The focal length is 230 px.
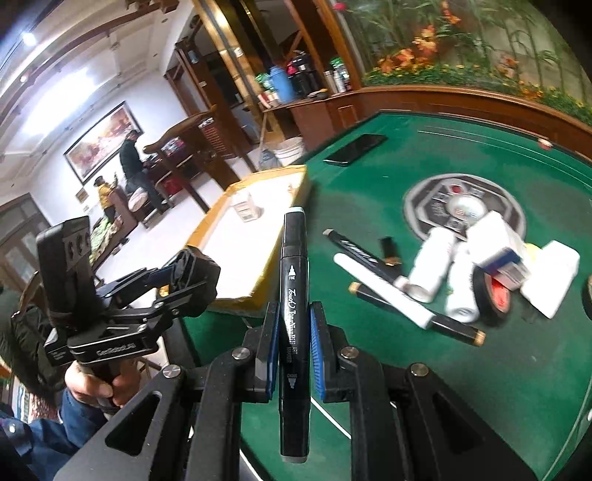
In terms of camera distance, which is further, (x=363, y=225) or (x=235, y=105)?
(x=235, y=105)

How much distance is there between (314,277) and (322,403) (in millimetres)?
149

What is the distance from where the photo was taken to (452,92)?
0.743 meters

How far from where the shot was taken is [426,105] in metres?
0.926

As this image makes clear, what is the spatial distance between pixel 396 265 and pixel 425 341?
86mm

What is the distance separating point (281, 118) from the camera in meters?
1.935

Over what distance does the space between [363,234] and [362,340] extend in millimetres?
146

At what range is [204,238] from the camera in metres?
0.406

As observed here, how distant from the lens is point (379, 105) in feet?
3.823

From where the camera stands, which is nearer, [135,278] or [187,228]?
[135,278]

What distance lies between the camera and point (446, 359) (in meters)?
0.150

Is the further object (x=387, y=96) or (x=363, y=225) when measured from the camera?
(x=387, y=96)

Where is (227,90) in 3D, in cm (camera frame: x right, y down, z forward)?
(-112.9, -265.1, 297.7)

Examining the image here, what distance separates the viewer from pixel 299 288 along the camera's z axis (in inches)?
4.63

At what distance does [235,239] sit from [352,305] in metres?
0.241

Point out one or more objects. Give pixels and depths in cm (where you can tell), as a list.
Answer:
- black phone [355, 148]: 47.3 cm
- box [252, 244]: 36.1 cm
- tape roll [492, 296]
- green table [481, 385]
- black art marker [294, 315]: 11.0 cm

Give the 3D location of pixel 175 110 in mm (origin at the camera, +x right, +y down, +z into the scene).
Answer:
(-2418, -2794, 3479)

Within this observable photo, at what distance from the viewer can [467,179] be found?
0.281 meters
